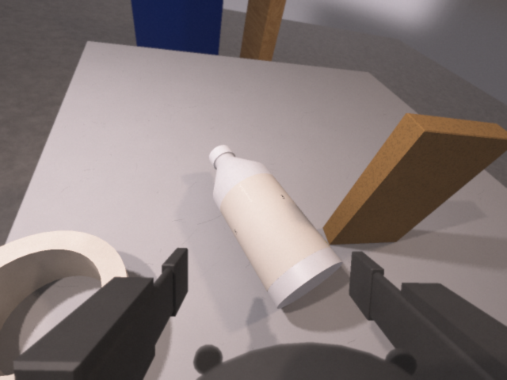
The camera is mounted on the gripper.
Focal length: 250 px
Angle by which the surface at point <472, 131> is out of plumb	89 deg
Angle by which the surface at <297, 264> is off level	29 deg
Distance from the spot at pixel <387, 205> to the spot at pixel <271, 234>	13 centimetres
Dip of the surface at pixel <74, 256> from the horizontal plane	90 deg
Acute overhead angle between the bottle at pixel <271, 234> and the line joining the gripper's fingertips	59 deg
